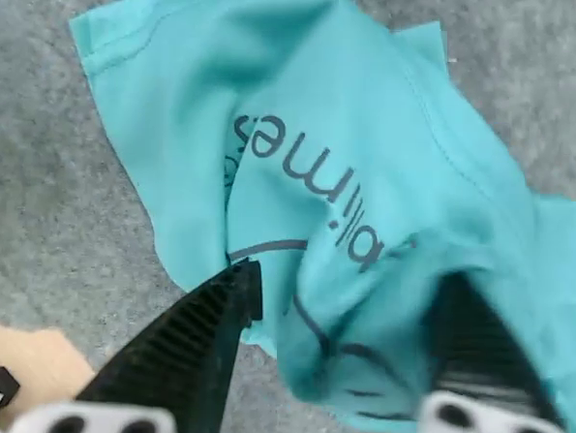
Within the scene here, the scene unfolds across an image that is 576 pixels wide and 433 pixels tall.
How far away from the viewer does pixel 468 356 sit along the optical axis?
3.52 inches

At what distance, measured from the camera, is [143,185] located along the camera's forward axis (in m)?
0.154

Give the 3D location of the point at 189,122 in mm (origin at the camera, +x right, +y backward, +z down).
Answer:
(-32, -143, -31)

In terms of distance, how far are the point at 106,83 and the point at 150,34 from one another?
0.075 ft

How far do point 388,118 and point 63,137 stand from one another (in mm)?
118

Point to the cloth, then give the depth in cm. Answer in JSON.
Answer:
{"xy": [370, 170], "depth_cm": 13.0}

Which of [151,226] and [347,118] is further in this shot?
[151,226]

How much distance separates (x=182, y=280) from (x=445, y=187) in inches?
3.74

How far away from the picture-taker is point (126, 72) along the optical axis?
144 millimetres

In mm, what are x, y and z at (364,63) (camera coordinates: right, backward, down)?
(22, -129, -45)

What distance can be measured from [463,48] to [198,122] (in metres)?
0.099

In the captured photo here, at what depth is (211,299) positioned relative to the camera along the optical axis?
4.41 inches

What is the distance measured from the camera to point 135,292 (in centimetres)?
19.1

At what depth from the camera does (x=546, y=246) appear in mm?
169

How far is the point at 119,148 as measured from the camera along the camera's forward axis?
0.152 meters

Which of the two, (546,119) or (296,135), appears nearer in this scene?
(296,135)

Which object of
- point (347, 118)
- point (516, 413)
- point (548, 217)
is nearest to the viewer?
point (516, 413)

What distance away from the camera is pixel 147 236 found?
18.1cm
